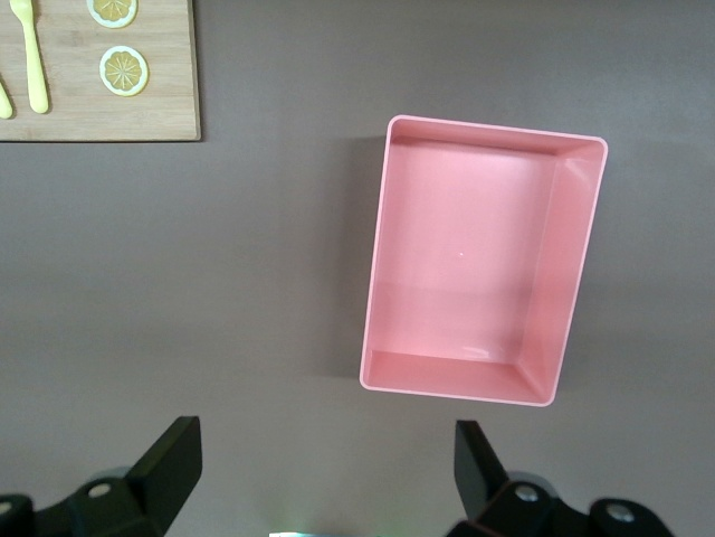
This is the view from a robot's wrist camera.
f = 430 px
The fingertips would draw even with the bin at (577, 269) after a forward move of 340 mm.
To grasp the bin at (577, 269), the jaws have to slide right.
